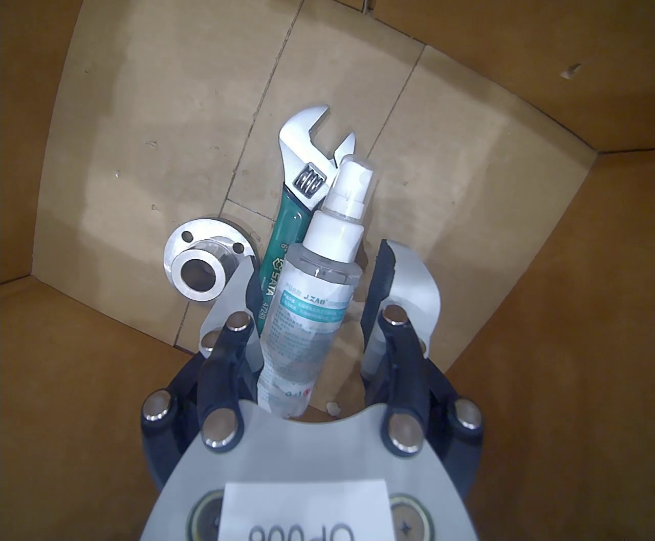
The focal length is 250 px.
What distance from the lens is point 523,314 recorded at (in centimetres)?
12.6

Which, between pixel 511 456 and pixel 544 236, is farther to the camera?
pixel 544 236

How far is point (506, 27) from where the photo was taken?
7.9 centimetres

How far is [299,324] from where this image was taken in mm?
110

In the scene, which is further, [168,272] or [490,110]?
[168,272]

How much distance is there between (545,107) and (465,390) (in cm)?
15.6

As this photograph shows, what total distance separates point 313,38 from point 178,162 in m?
0.094

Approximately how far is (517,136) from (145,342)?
25.1cm

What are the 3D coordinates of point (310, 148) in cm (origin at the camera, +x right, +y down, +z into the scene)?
(-0.4, -5.5, 11.9)

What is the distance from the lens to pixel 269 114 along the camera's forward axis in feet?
0.408

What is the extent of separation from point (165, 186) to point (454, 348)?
7.93 inches

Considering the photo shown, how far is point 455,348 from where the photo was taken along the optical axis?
0.155 metres

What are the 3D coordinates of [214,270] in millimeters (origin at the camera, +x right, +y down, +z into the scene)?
(-54, 4, 128)

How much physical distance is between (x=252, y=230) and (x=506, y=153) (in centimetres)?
14.3

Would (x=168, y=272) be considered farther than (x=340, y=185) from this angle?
Yes

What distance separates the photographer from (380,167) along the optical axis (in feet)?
0.420

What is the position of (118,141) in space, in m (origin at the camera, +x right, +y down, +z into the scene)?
(-0.111, -0.068, 0.132)

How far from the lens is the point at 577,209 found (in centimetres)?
11.9

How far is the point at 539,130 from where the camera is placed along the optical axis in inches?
4.57

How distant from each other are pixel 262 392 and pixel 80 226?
0.151 m

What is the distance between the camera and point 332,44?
11.3 centimetres
